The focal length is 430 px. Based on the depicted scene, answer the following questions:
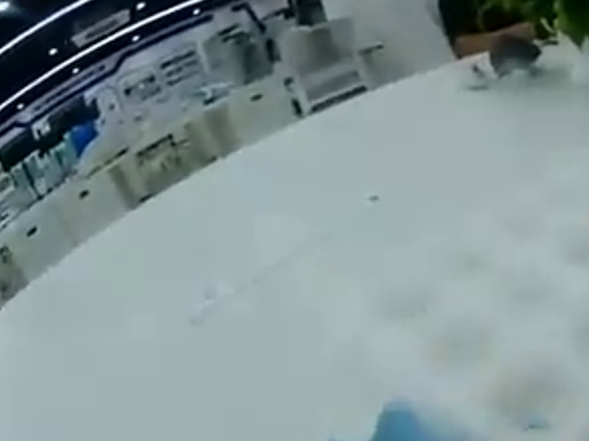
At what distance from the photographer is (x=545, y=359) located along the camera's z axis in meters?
0.162

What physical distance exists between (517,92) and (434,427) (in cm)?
69.4

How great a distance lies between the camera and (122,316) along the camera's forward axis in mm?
472

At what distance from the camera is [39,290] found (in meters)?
0.772

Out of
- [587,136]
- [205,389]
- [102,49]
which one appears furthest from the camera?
[102,49]

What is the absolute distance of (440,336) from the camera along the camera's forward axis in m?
0.205

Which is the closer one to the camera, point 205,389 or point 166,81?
point 205,389

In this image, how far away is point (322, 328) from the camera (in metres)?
0.305

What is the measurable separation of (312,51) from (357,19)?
816mm

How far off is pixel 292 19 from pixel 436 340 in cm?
581.5

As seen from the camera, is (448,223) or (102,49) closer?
(448,223)

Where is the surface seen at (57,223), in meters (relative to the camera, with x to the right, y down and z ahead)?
(-1.437, -0.035, 2.295)

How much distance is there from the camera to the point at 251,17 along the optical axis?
5.316 m

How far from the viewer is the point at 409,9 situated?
2909 mm

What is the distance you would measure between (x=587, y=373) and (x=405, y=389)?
0.086 m

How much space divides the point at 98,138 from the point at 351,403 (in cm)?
266.0

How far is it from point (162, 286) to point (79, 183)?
2.174m

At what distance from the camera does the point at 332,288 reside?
344 millimetres

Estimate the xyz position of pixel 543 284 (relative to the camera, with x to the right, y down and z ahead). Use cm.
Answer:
(13.6, 3.3, 20.5)

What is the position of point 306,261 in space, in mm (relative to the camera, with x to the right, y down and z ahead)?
(11, 39, 401)

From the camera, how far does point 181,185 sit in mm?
940

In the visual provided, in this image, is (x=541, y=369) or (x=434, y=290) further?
(x=434, y=290)

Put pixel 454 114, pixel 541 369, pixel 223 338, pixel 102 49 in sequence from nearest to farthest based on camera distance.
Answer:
pixel 541 369, pixel 223 338, pixel 454 114, pixel 102 49
